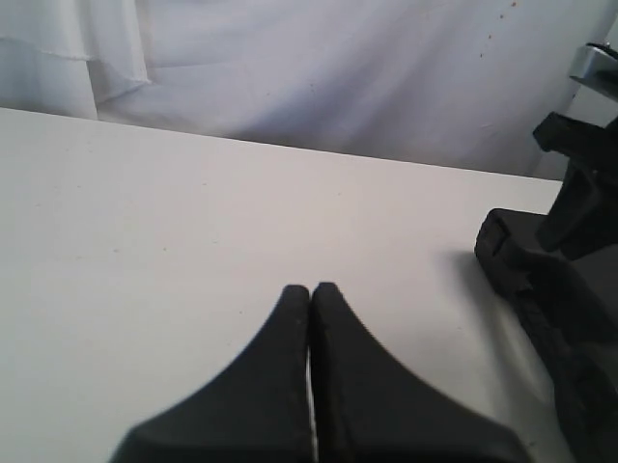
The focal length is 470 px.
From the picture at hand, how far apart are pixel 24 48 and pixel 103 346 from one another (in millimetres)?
581

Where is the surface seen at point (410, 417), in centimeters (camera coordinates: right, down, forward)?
(1.3, 2.6, 6.1)

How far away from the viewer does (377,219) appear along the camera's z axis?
0.543 m

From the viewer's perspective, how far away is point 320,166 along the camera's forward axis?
0.647m

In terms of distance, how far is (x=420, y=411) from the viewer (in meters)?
0.063

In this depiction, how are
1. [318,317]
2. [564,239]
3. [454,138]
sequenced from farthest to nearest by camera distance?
[454,138] > [564,239] > [318,317]

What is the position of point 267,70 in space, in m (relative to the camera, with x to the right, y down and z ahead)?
(-0.065, -0.229, 0.782)

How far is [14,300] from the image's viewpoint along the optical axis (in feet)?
1.215

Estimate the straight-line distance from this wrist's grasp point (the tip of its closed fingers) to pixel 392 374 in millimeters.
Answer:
46

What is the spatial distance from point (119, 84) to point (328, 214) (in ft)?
1.563

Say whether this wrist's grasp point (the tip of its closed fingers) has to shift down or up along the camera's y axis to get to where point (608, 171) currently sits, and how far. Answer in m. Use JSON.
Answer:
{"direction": "up", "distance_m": 0.053}

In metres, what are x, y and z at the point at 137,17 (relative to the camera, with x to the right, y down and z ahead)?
(-0.265, -0.300, 0.748)

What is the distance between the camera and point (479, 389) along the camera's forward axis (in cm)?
35.2

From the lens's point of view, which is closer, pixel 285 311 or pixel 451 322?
pixel 285 311

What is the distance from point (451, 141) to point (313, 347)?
0.826 m

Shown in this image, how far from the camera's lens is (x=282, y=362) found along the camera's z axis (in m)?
0.079

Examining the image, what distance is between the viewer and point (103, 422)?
0.294 metres

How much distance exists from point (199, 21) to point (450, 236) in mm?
512

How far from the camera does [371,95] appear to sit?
81.0cm

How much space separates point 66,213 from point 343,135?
49.5 cm

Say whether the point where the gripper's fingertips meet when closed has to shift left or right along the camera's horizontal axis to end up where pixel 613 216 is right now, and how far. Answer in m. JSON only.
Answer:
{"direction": "right", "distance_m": 0.172}

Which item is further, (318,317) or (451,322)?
(451,322)

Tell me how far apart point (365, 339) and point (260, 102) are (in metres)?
0.752

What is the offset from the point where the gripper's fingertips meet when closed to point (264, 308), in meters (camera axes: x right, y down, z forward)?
(-0.038, 0.050, 0.276)

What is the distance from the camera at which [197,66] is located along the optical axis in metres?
0.783

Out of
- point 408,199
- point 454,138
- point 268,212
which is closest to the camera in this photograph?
point 268,212

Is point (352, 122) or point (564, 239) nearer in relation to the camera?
point (564, 239)
